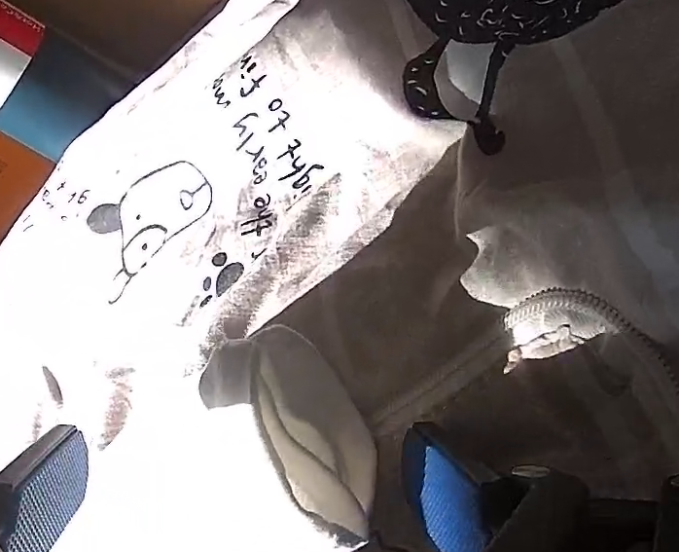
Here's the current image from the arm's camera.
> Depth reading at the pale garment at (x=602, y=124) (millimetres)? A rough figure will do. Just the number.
155
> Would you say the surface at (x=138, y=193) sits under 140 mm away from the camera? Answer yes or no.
No
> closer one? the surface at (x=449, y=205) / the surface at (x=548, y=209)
surface at (x=548, y=209)
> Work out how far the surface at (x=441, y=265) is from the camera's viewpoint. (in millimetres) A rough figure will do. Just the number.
170
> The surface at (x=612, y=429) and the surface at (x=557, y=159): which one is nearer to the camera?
surface at (x=612, y=429)
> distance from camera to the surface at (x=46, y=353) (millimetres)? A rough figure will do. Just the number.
305
